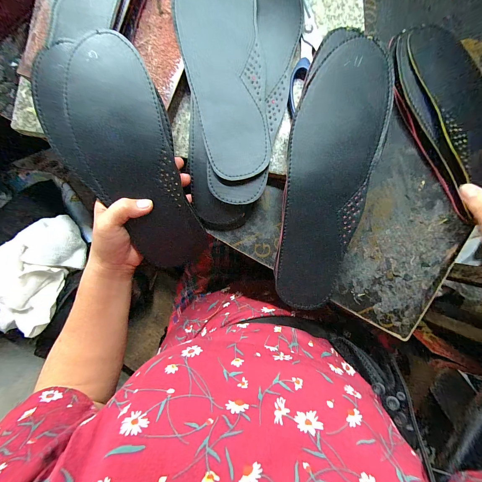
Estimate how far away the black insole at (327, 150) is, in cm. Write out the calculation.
Edges: (368, 35), (284, 301)
Physical size ≈ 30.6 cm
Apparent size = √((368 − 284)² + (301 − 35)²) = 279 px
Focal length ≈ 240 px
Distance = focal length × physical size / apparent size = 240 × 30.6 / 279 = 26.3 cm
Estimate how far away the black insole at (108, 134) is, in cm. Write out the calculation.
Edges: (65, 38), (180, 266)
Physical size ≈ 27.4 cm
Apparent size = √((180 − 65)² + (266 − 38)²) = 255 px
Distance = focal length × physical size / apparent size = 240 × 27.4 / 255 = 25.8 cm
